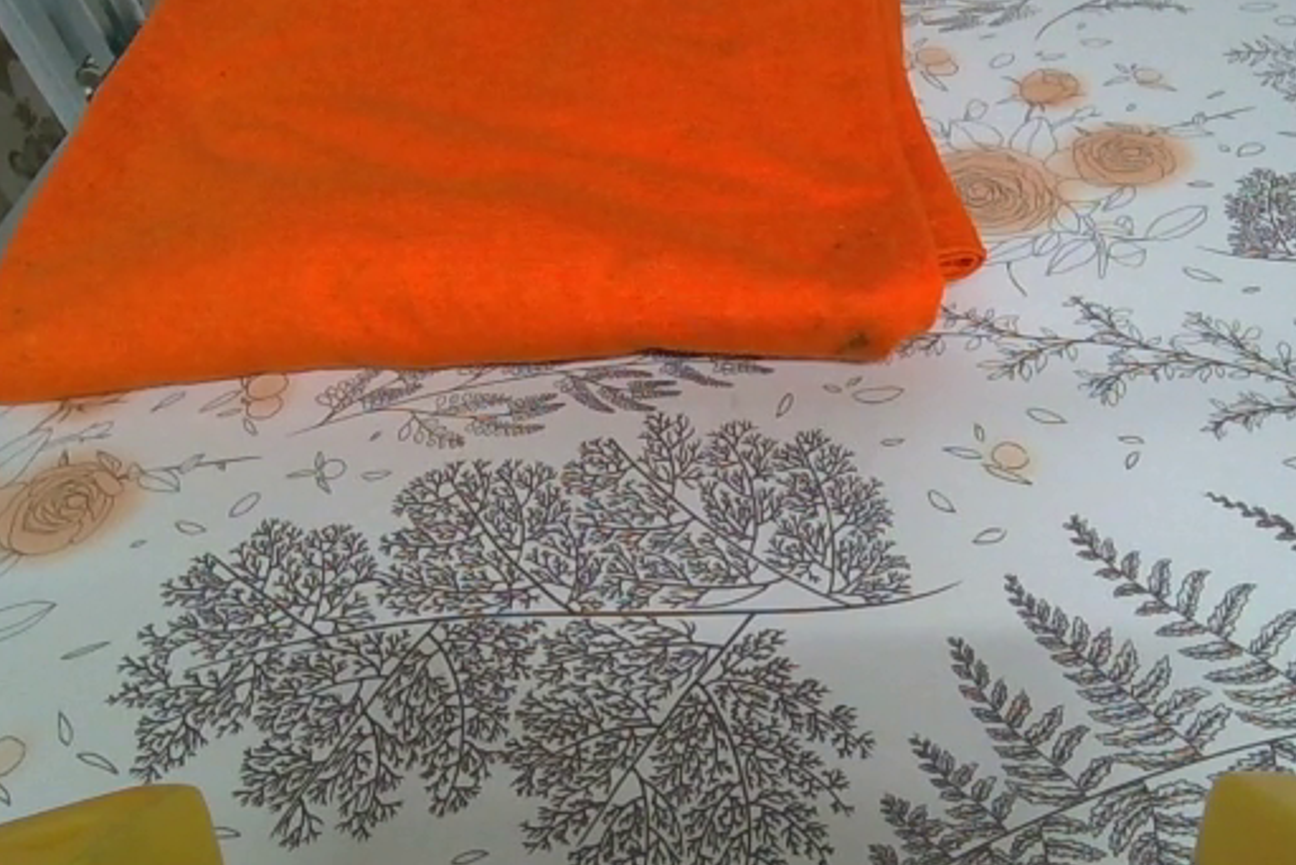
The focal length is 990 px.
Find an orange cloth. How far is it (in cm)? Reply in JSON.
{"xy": [630, 138], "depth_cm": 26.3}
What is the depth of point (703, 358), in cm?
23.5
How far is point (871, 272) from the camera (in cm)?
21.3
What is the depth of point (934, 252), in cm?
21.3
